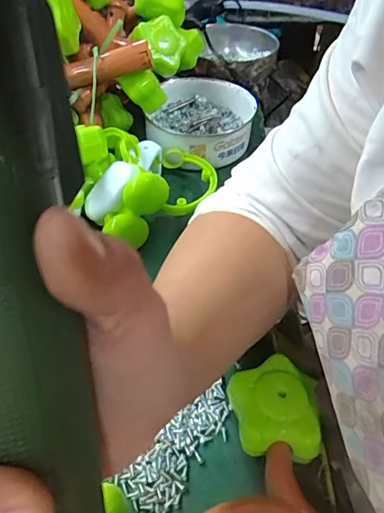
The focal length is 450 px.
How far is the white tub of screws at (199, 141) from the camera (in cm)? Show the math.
Endpoints: (146, 115), (247, 149)
True size ≈ 13.7 cm
Size in the image = sqrt((247 - 146)^2 + (149 - 115)^2) = 107 px
Depth = focal length * true size / size in the image = 450 * 13.7 / 107 = 57.6 cm
